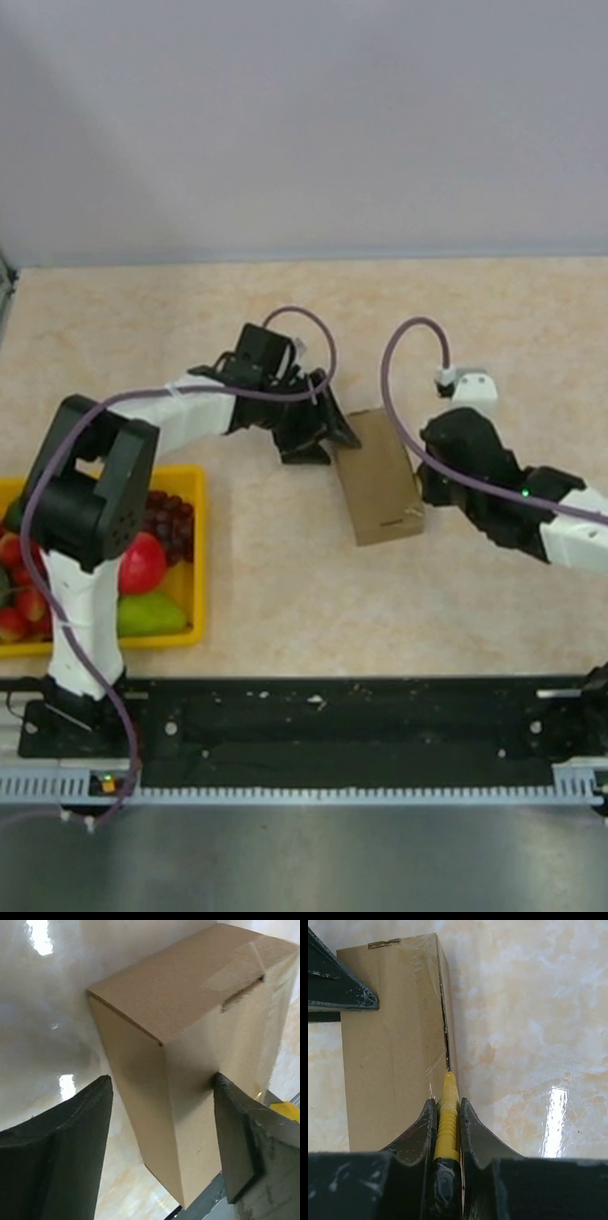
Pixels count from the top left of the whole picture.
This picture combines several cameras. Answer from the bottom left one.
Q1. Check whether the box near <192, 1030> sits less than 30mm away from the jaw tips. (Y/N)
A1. N.

